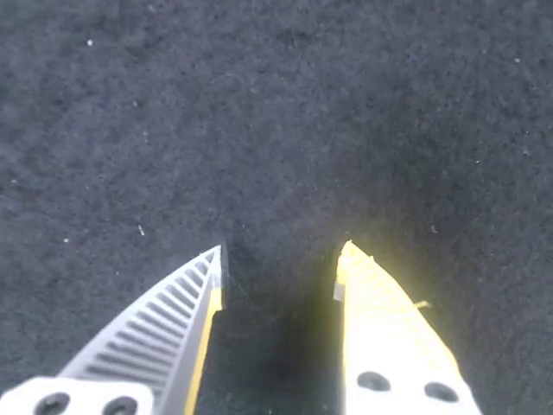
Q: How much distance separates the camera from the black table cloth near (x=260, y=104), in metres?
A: 0.114 metres
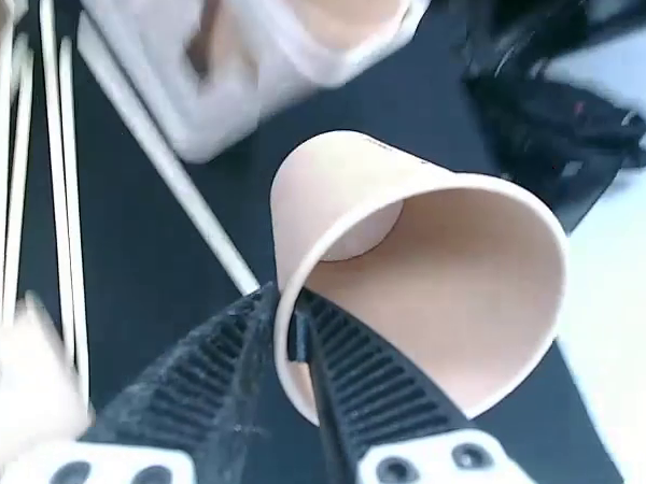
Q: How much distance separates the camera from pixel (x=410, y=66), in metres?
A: 0.428 metres
